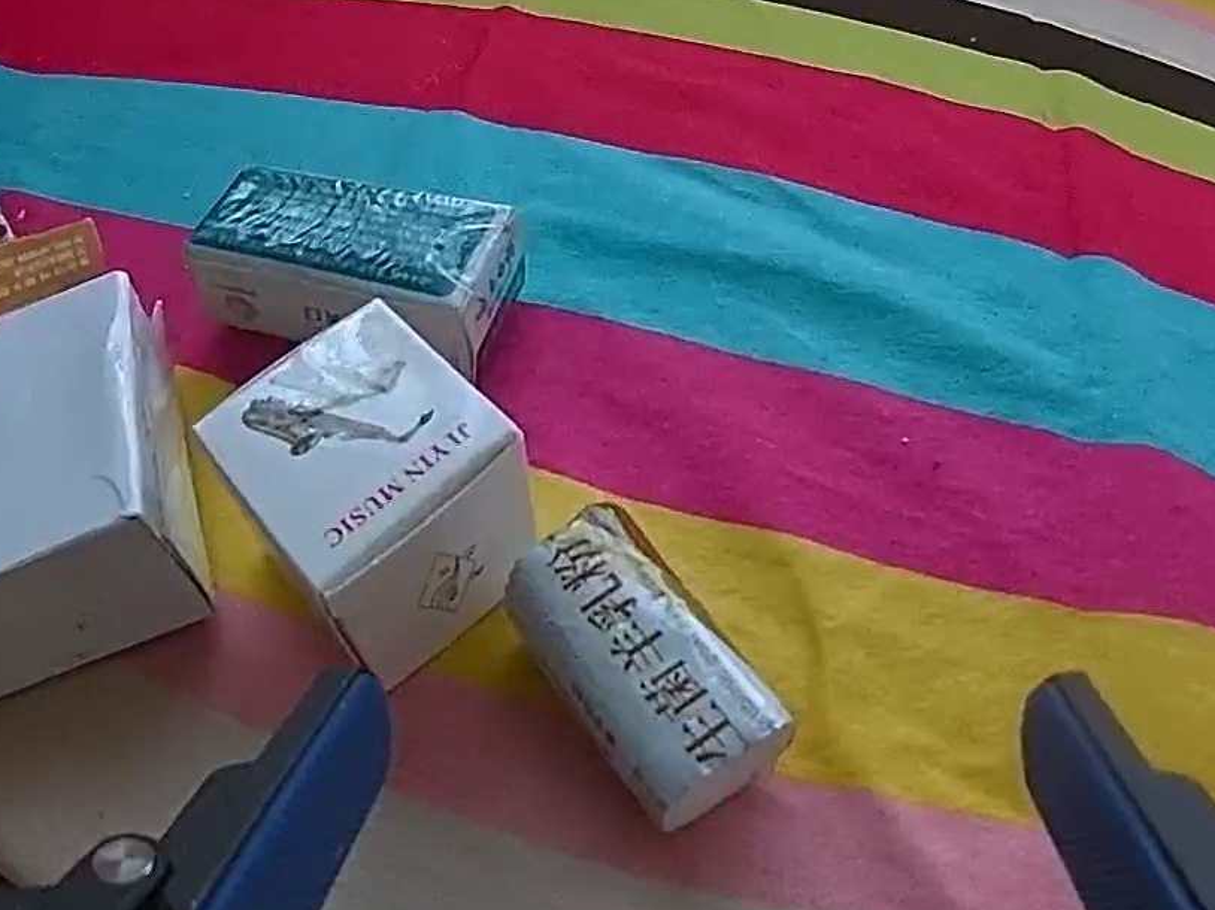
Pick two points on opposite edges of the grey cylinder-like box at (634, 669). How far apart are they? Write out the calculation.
Real span ~ 2.4 cm
Endpoints: (575, 713), (707, 616)
Span in pixels = sqrt((707 - 575)**2 + (713 - 616)**2) = 164 px
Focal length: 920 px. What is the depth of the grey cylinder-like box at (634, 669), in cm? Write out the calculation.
Depth = focal length * real span / span in pixels = 920 * 2.4 / 164 = 13.5 cm
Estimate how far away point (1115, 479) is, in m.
0.189
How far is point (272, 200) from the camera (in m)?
0.180
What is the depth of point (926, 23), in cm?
31.2
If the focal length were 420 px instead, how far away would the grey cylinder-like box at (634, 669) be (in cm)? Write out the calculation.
Depth = focal length * real span / span in pixels = 420 * 2.4 / 164 = 6.1 cm
